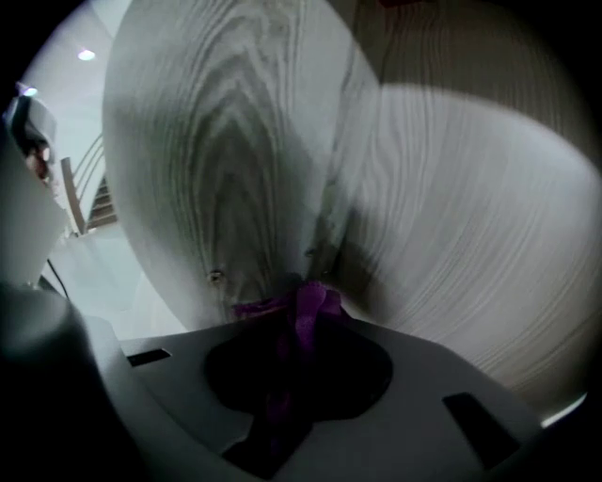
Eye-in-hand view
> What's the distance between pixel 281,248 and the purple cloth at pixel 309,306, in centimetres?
~4.9 cm
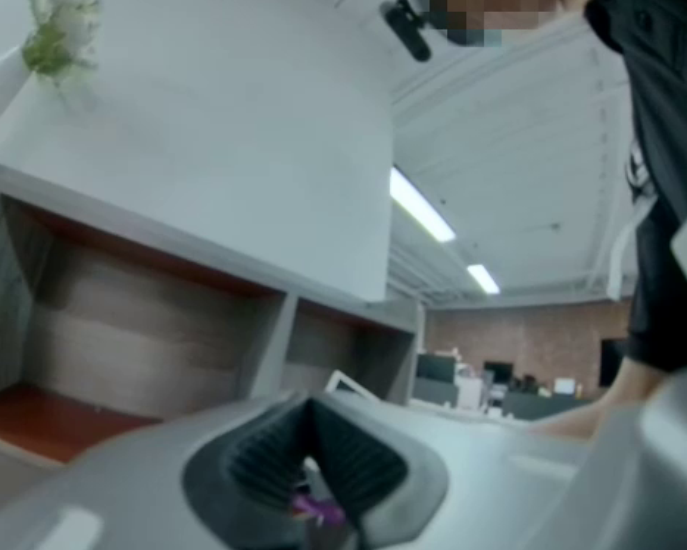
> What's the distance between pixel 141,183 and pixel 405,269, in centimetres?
~409.0 cm
